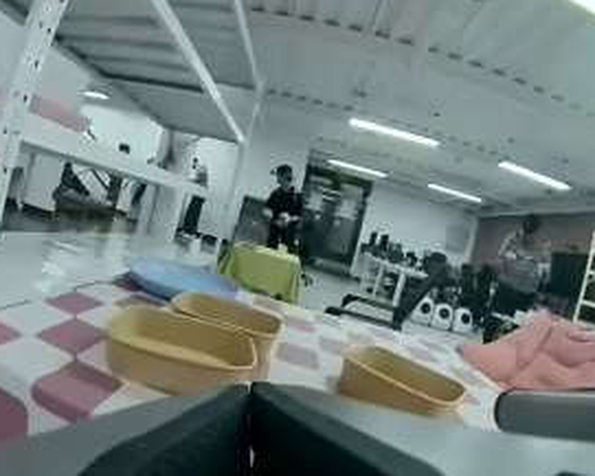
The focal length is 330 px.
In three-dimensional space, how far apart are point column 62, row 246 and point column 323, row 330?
About 1.041 metres.
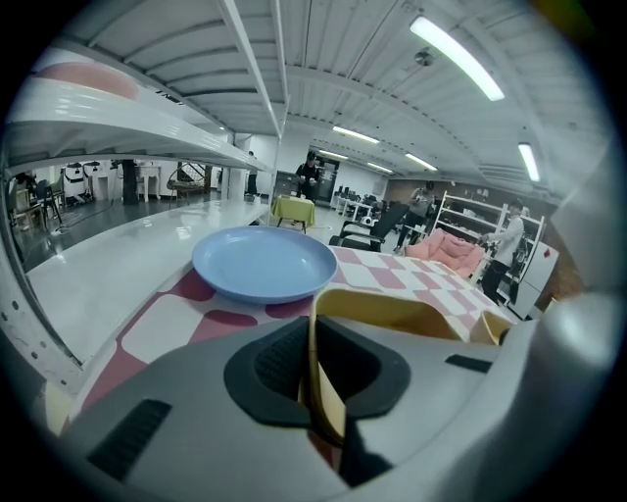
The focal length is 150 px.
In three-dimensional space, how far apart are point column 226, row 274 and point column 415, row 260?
About 0.564 metres.
